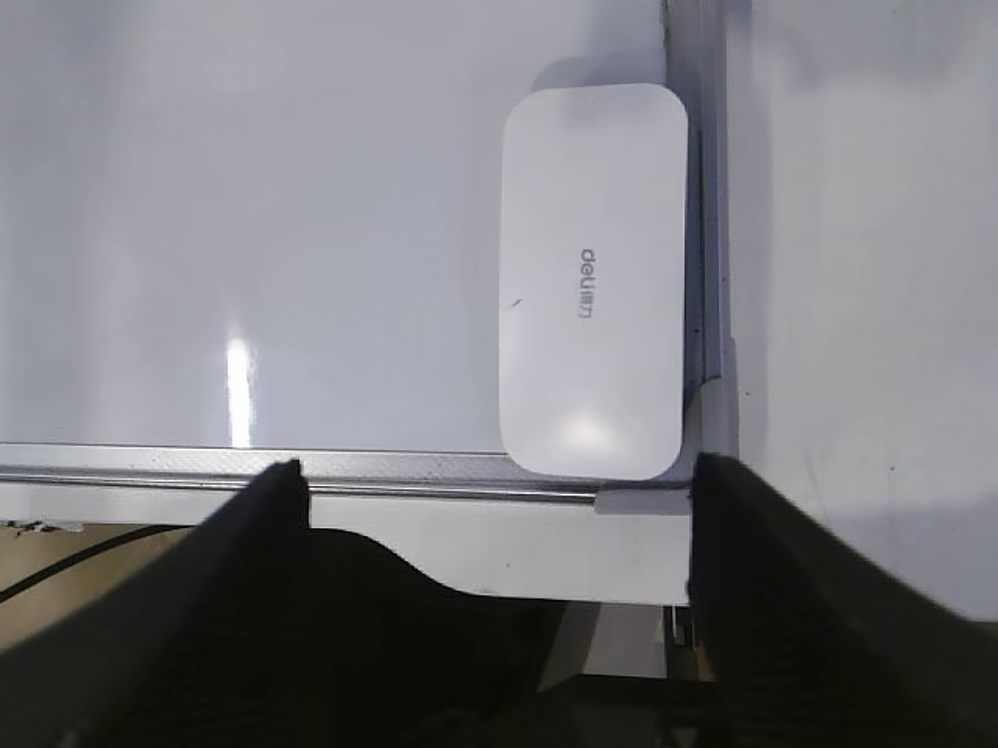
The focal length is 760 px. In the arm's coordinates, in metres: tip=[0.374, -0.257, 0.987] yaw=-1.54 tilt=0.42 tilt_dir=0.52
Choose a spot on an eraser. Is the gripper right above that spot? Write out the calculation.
Eraser: at (596, 281)
Where the gripper would land: (577, 387)
Gap right in the image ≈ 0.007 m
Gap up in the image ≈ 0.039 m
Image right, in the arm's axes = (cos(yaw), sin(yaw)) = (cos(-1.54), sin(-1.54)) = (0.031, -1.000)
Image up, in the arm's axes = (-sin(yaw), cos(yaw)) = (1.000, 0.031)
Move = gap right * image right + gap up * image up = 0.007 * (0.031, -1.000) + 0.039 * (1.000, 0.031) = (0.039, -0.006) m
Goal = tip + move = (0.374, -0.257) + (0.039, -0.006) = (0.413, -0.263) m
Distance to move = sqrt(0.039^2 + (-0.006)^2) = 0.039 m
Lined up (within 0.02 m)? 0.039 >= 0.02, so no
